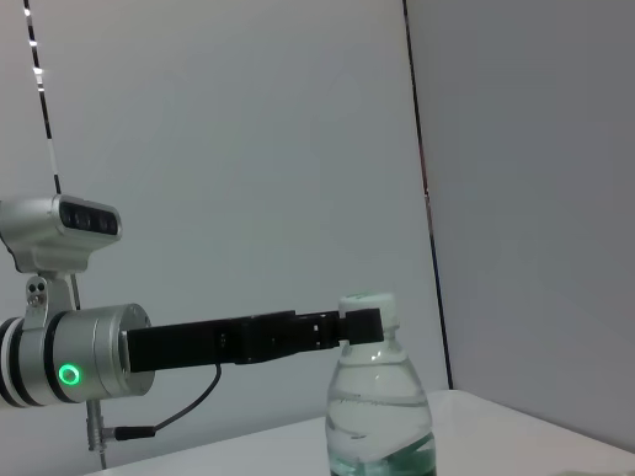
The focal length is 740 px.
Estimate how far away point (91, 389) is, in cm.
44.7
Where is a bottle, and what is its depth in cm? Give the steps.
Position in the image: (379, 422)
Edge pixels: (326, 431), (431, 421)
Apparent size = sqrt((431 - 326)**2 + (431 - 421)**2) = 105 px
Actual size ~ 5.9 cm
Depth = focal length * actual size / apparent size = 740 * 5.9 / 105 = 41.6 cm
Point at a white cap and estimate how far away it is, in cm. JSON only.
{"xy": [384, 303], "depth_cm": 41.7}
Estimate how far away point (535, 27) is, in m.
0.657
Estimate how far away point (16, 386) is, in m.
0.453
